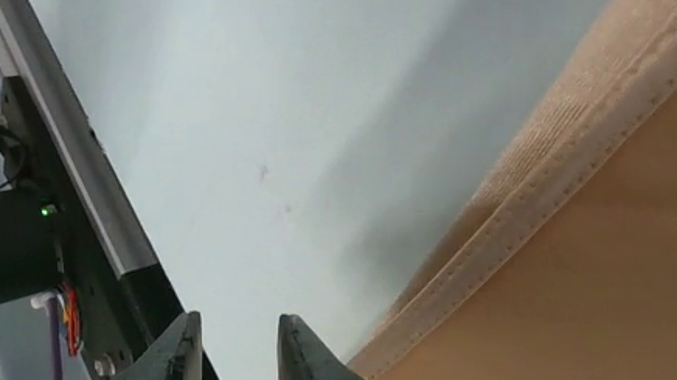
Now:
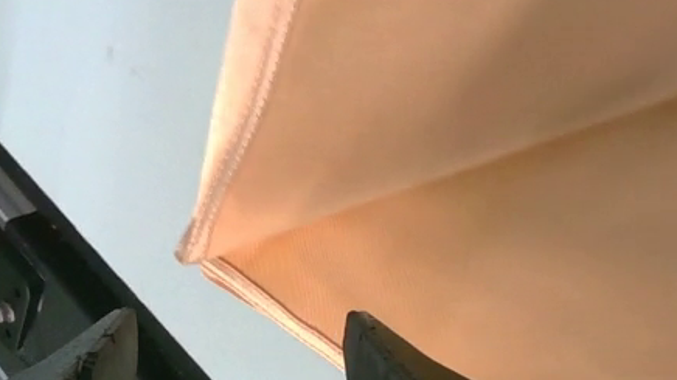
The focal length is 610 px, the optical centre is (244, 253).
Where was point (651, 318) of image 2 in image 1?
out of view
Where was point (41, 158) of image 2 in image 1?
[165, 236]
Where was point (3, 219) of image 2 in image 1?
[119, 270]
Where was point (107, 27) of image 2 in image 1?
[266, 141]
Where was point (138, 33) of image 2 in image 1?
[305, 168]
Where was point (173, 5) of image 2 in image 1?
[359, 159]
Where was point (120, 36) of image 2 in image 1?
[280, 160]
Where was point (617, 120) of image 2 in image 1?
out of view
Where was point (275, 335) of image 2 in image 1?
out of view
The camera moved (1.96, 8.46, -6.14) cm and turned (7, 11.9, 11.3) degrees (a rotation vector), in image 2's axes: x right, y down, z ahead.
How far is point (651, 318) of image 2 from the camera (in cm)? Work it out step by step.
Match in image 1: out of view, so can't triangulate
Depth by eye ≈ 15.4 cm
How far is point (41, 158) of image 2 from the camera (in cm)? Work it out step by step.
Match in image 1: (165, 236)
Lens distortion: small
With the camera's turn undone = (165, 236) rotated by (-7, -11.9, -11.3) degrees = (36, 341)
Parallax in y = 341 - 158 = 183 px
Pixels from centre = 341 - 253 = 88 px
Depth = (focal length · move down - pixels from centre · move ahead) / parallax = (610 · 8.46 - 88 · (-6.14)) / 183 = (5160.6 - (-540.32)) / 183 = 5700.92 / 183 = 31.2 cm
